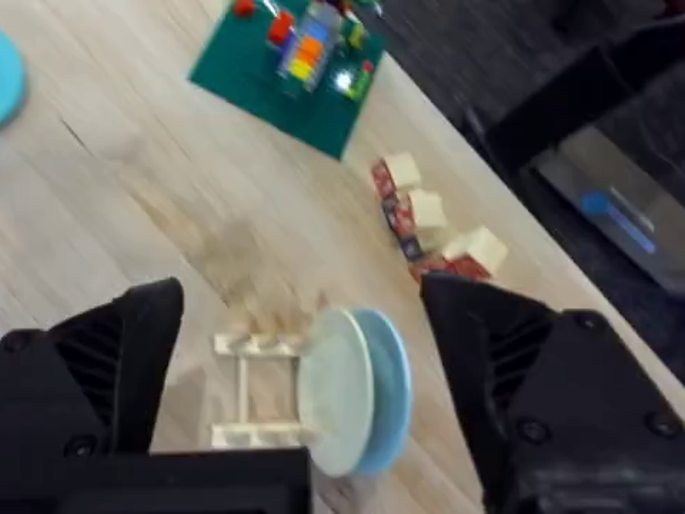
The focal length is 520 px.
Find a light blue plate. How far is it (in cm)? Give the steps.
Pixel: (384, 341)
Edges: (382, 314), (383, 470)
Apparent size = sqrt((383 - 382)^2 + (470 - 314)^2) = 156 px
Physical size: about 10.2 cm
Depth = focal length * physical size / apparent size = 520 * 10.2 / 156 = 34.0 cm
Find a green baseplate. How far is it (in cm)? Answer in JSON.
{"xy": [234, 72], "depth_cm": 49.4}
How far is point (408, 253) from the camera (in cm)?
48.9
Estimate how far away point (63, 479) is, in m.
0.10
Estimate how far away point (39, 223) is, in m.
0.41
